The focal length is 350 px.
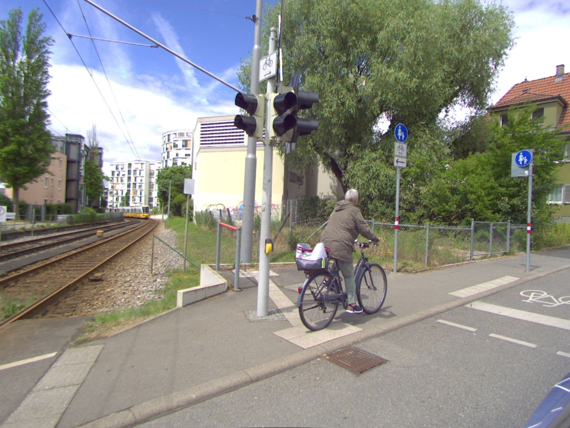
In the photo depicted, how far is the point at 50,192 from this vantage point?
45.4 metres

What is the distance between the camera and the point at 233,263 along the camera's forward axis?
8.12 meters

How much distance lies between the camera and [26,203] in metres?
35.2

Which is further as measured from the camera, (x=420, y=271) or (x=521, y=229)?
(x=521, y=229)

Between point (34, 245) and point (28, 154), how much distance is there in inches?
795

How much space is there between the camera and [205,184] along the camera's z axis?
33.0 meters

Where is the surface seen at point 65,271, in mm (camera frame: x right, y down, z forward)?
(-6134, 1553, 9828)

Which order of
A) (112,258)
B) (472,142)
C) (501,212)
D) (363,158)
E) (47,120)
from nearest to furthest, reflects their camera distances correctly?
(112,258)
(501,212)
(363,158)
(472,142)
(47,120)

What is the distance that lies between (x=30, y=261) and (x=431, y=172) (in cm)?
1824

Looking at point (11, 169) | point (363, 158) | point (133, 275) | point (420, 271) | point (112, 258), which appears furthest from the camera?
point (11, 169)

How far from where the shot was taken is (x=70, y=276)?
30.3 ft

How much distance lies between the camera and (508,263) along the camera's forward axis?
9873 millimetres

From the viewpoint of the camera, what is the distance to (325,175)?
114 feet

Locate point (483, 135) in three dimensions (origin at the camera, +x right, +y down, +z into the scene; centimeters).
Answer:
(1384, -527, 2470)

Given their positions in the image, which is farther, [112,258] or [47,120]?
[47,120]

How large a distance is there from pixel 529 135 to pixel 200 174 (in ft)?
84.9

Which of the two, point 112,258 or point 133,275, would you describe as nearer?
point 133,275

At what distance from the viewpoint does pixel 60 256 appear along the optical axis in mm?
12894

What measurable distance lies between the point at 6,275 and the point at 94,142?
68.3 meters

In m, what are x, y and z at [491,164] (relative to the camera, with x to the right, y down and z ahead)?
(8.70, -2.00, 14.96)

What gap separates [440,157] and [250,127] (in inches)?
740

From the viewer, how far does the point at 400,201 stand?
752 inches

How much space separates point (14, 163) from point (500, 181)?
1467 inches
